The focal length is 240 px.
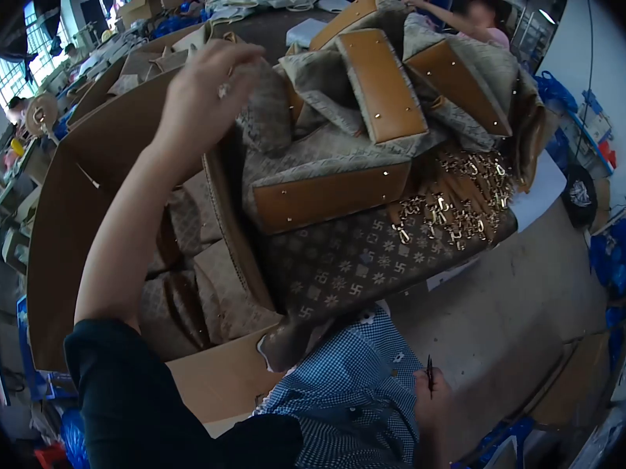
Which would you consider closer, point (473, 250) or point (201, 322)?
point (473, 250)

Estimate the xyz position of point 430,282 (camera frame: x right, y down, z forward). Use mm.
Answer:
(549, 223, 1008)

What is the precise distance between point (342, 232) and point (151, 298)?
27.15 inches

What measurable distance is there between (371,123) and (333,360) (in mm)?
489

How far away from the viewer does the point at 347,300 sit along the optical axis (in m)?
0.398

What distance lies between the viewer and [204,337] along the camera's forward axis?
70.6cm

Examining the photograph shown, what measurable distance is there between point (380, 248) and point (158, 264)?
77.9cm

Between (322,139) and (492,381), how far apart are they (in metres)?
1.518

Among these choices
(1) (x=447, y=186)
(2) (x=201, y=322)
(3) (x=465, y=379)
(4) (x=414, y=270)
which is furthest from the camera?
(3) (x=465, y=379)

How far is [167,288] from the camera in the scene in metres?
0.710

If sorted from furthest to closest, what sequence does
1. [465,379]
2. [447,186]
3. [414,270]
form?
[465,379] > [447,186] > [414,270]

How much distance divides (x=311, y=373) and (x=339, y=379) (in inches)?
2.48

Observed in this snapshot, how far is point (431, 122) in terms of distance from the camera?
444 millimetres

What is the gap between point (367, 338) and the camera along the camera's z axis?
49.3 cm

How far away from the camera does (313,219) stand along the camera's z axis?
447 mm

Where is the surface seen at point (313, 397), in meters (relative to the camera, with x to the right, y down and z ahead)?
(0.000, 0.337, 0.410)

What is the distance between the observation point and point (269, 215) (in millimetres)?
417

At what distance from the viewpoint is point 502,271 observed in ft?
3.815

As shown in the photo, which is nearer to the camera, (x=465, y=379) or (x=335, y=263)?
(x=335, y=263)

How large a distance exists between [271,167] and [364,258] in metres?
0.263

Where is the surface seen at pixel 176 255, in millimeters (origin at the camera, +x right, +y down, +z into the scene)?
(-535, 83, 833)

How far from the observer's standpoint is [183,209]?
3.128ft

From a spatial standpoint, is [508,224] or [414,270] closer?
[414,270]
